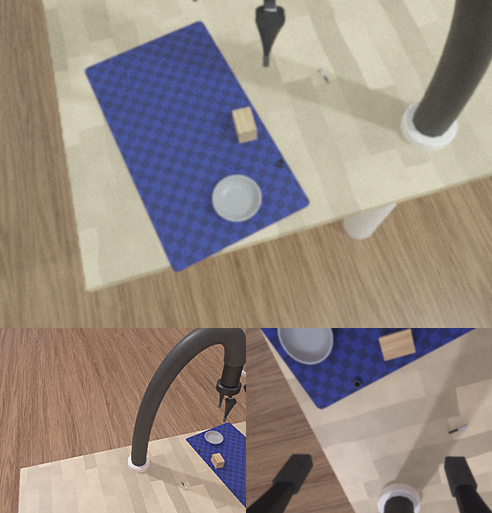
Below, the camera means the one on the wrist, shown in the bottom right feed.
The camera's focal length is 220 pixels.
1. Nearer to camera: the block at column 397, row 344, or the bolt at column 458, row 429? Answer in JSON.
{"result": "block"}
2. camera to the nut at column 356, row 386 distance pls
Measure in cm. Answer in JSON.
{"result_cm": 36.4}
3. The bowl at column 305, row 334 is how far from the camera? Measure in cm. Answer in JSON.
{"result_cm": 34.3}
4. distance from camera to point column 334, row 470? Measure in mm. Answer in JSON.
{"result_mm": 451}
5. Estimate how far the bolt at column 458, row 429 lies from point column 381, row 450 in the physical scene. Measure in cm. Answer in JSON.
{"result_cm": 14.9}
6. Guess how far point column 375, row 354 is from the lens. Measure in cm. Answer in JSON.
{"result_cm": 34.5}
